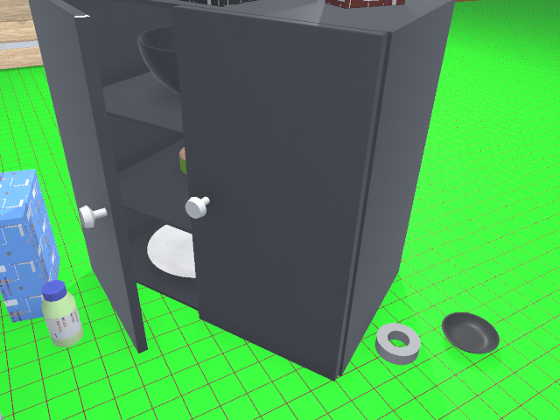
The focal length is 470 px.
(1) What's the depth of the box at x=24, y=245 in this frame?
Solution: around 65.7 cm
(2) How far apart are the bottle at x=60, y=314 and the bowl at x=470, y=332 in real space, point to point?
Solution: around 60.0 cm
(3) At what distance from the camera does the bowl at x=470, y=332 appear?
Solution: around 72.0 cm
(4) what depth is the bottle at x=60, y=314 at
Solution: around 64.8 cm
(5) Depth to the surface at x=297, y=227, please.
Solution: around 54.6 cm
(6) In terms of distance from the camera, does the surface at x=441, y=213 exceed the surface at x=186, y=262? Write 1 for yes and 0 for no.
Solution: 1
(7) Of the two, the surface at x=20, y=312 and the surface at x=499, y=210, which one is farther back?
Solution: the surface at x=499, y=210
